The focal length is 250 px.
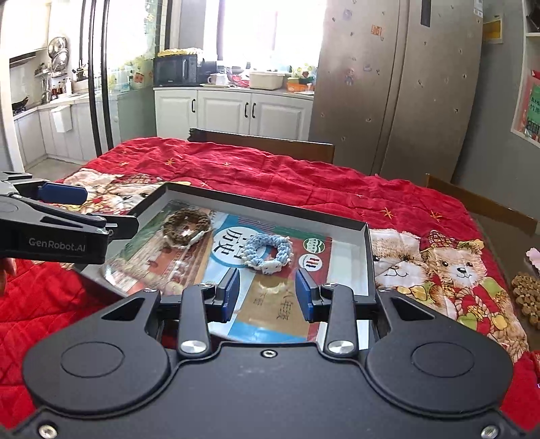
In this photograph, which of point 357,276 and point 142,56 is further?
point 142,56

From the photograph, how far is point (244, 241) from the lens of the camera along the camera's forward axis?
33.4 centimetres

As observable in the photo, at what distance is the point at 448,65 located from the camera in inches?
35.19

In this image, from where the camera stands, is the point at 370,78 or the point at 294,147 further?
the point at 370,78

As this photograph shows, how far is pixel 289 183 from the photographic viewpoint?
1.563ft

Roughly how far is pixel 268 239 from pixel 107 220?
20.5cm

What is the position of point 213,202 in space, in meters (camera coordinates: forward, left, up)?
(0.379, 0.083, 0.015)

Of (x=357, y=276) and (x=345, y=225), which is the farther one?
(x=345, y=225)

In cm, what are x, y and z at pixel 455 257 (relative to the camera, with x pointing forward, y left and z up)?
(32.9, -31.1, -7.4)

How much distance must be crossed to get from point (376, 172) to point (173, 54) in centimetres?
175.5

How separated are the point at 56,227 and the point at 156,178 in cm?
40.4

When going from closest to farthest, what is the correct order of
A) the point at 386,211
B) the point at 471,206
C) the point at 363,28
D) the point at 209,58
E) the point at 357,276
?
the point at 357,276 < the point at 386,211 < the point at 471,206 < the point at 363,28 < the point at 209,58

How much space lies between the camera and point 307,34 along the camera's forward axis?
66.16 inches

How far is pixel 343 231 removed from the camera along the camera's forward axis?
13.60 inches

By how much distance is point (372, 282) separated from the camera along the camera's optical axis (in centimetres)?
24.5

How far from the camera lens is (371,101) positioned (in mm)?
1151

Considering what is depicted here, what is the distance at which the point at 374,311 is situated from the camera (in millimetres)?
82

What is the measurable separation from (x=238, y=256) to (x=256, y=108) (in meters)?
1.601

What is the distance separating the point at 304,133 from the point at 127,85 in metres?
1.562

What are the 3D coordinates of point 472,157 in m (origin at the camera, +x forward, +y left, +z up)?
(1.047, -1.151, 0.311)

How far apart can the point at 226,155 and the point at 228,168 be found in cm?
8.1

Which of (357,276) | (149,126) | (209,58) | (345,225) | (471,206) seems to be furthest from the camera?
(149,126)

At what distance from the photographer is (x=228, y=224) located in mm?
359
